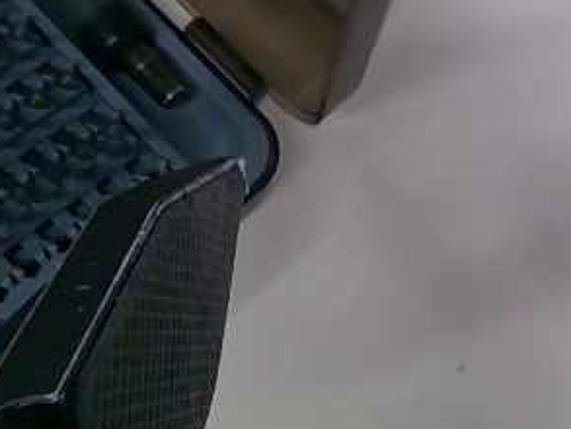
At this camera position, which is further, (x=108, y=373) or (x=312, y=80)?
(x=312, y=80)

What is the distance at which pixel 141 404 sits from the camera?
7.2 centimetres

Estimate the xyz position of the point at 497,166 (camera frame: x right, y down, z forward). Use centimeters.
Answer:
(6.2, -1.4, 21.7)

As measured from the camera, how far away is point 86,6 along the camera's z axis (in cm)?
20.6

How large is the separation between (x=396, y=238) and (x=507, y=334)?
38 millimetres

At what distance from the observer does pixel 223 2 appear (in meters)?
0.21

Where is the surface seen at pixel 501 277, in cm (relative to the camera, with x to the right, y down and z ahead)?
(5.9, 1.7, 20.5)

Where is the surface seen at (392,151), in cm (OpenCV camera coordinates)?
(3.1, -1.8, 21.8)

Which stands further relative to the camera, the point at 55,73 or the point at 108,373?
the point at 55,73

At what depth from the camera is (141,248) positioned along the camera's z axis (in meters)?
0.07

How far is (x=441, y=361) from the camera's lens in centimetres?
19.2

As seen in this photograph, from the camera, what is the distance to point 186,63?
0.21m

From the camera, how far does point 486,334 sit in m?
0.20

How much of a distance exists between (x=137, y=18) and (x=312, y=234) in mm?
74

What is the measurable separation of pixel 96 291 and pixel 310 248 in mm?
139

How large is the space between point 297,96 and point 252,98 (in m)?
0.01

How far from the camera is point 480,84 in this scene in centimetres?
22.7

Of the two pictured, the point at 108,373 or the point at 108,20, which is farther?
the point at 108,20

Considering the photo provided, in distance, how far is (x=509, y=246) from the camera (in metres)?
0.21

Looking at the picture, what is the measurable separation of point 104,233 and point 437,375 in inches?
5.17

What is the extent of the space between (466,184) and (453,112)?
2.3cm
